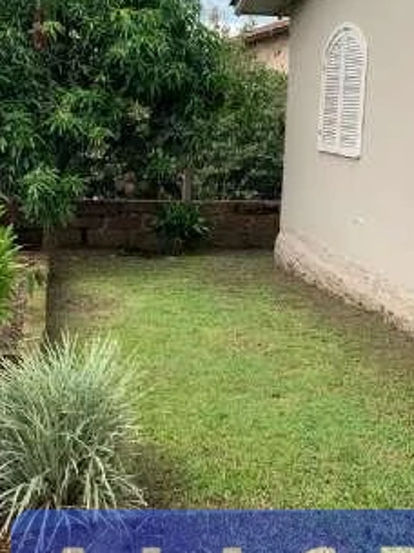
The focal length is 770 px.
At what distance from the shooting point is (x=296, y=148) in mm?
10912

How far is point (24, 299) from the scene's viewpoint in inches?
304

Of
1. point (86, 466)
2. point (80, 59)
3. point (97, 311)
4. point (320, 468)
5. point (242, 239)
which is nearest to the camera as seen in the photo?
point (86, 466)

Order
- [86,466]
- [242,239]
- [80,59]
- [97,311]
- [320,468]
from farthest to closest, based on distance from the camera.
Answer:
[242,239] → [80,59] → [97,311] → [320,468] → [86,466]

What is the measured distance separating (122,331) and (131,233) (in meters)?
5.00

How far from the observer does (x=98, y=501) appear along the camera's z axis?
11.5ft

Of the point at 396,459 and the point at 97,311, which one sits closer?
the point at 396,459

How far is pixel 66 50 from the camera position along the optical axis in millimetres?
10283

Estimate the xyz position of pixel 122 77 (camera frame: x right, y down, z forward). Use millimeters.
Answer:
(-1148, -2710, 10372)

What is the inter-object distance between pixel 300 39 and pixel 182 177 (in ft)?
9.90

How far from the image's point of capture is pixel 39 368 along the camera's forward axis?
3.98 m

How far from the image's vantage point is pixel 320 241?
988 centimetres

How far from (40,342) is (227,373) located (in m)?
1.51

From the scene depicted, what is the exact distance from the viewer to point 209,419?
17.2 feet

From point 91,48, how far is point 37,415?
7725 millimetres

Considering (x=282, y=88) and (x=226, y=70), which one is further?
(x=282, y=88)

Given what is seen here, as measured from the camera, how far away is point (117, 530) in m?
3.48

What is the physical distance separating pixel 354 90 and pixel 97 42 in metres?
3.71

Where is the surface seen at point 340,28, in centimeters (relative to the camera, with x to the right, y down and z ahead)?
(160, -298, 903)

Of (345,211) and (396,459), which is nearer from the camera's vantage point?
(396,459)

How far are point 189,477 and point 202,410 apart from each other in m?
1.11

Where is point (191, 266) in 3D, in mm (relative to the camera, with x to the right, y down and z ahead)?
(-218, -154, 11103)

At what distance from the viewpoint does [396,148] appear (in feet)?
25.3
